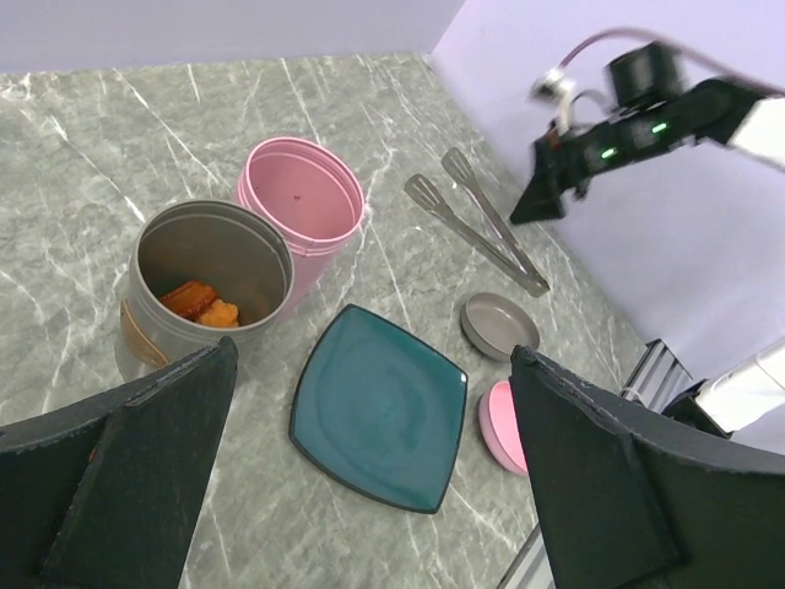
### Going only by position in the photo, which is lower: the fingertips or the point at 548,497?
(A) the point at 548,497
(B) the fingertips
A

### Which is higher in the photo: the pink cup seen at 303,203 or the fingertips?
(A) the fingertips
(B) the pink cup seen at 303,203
B

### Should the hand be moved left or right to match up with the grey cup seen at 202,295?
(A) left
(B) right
A

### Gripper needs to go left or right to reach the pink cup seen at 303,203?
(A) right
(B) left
B

